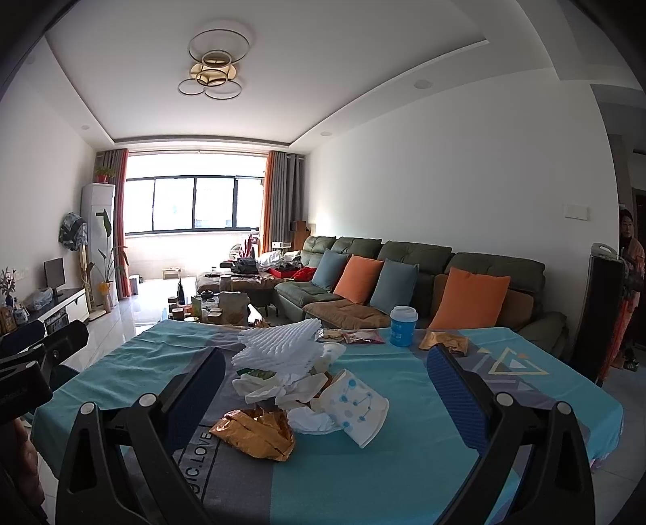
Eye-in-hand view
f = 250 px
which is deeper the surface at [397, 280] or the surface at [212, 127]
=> the surface at [212, 127]
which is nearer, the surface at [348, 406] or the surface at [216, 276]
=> the surface at [348, 406]
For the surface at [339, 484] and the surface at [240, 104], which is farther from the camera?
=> the surface at [240, 104]
